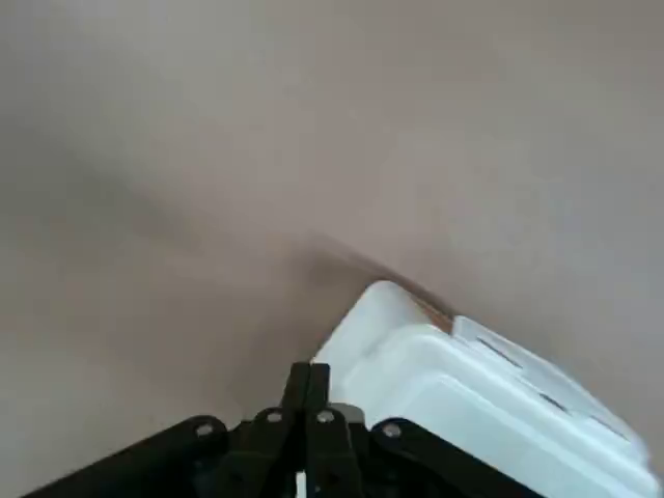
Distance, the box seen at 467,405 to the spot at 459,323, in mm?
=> 56 mm
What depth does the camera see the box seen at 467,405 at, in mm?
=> 214 mm
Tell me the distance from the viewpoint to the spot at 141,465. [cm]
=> 8.9 cm
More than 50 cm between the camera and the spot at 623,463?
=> nope
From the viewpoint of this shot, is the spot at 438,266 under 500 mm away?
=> yep
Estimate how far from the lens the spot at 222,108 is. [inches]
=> 11.4 in
